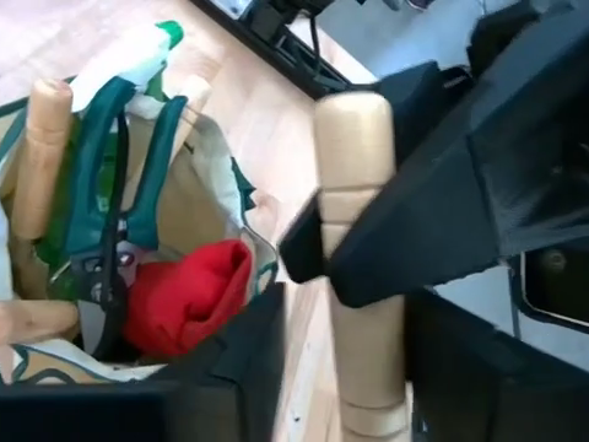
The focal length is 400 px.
To place the green spray bottle near [153, 44] at the red glove near [192, 295], would a person move it down or up in the picture? down
keeping the gripper still, which horizontal direction in the frame should the red glove near [192, 295] go to line up with it? right
The gripper stays where it is. In which sideways direction in the picture should the green spray bottle near [153, 44] be moved to line up with it? right
